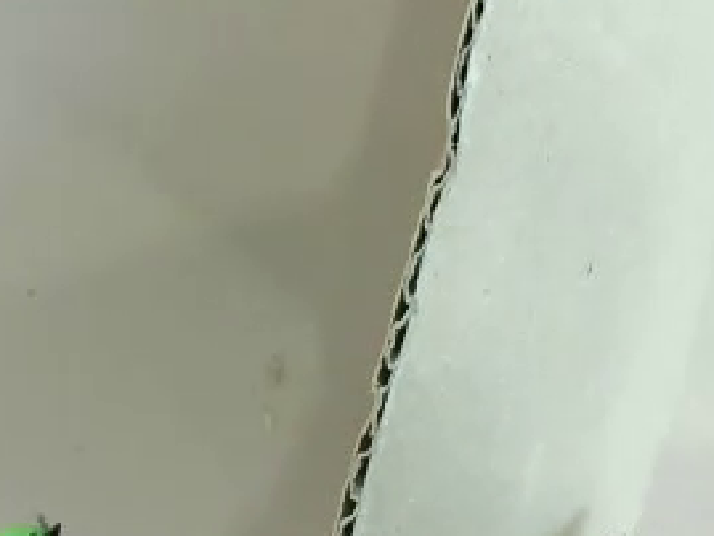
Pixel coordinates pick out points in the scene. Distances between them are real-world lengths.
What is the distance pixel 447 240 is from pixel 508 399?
26 mm

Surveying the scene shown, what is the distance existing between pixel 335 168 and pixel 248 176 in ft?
0.08

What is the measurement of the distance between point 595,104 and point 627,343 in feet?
0.13

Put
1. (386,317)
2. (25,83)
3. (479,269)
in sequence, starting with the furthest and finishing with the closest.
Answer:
(386,317) > (25,83) > (479,269)

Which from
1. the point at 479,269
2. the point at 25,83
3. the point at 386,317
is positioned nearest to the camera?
the point at 479,269

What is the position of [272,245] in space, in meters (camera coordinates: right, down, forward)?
(-0.024, -0.006, 0.270)

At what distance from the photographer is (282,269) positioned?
27.3 centimetres

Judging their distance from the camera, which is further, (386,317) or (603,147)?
(386,317)

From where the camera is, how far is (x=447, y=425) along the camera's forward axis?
0.405 ft

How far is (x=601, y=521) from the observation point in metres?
0.15

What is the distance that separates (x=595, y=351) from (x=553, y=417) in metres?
0.01

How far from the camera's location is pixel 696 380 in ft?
1.07

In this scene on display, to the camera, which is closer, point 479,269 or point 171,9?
point 479,269

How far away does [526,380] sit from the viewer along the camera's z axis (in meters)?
0.13

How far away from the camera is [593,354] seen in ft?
0.46

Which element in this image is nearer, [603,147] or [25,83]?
[603,147]

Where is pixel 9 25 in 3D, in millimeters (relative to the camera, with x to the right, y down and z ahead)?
(-90, -65, 235)

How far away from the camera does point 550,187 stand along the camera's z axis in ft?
0.42

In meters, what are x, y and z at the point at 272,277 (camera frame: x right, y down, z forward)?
(-0.024, 0.003, 0.272)

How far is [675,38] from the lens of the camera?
0.14 m

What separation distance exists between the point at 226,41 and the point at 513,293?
0.512ft

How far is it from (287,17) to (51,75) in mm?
67

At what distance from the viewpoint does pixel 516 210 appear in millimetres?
124
